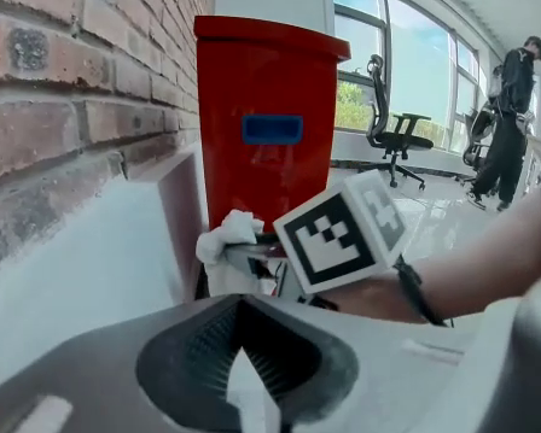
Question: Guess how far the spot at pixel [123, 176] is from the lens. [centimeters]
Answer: Somewhere near 19.2 cm.

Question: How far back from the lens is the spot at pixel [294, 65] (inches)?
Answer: Depth: 7.1 in.

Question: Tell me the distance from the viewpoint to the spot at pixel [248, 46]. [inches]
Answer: That's 6.2 in.

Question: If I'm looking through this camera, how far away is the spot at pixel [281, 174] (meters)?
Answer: Close to 0.247 m.

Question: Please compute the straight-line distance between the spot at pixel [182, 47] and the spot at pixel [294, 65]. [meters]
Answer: approx 0.464 m

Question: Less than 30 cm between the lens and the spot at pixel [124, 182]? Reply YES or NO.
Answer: YES

